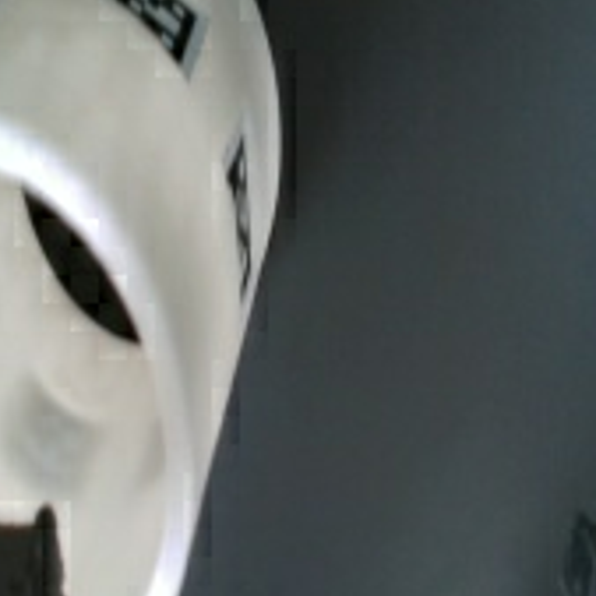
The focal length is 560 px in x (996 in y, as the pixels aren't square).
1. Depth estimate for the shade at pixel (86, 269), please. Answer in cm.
16.5 cm.
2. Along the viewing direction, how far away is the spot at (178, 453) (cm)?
8.5 cm.
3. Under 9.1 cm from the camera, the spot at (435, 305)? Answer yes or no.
No.
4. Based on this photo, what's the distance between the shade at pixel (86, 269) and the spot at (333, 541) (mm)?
108 mm.
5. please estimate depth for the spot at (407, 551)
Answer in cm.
21.7 cm.
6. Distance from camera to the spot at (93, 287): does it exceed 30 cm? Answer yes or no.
No.
